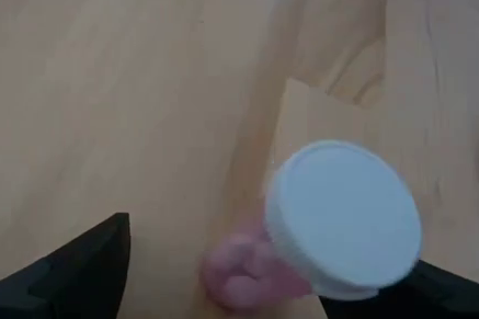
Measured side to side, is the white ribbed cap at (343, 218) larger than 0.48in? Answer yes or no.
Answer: Yes
